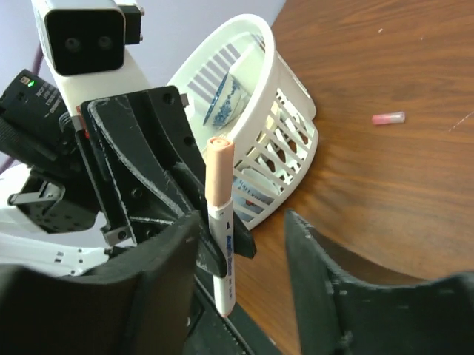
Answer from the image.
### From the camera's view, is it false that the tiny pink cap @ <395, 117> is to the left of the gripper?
yes

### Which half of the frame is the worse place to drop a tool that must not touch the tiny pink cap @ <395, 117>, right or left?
right

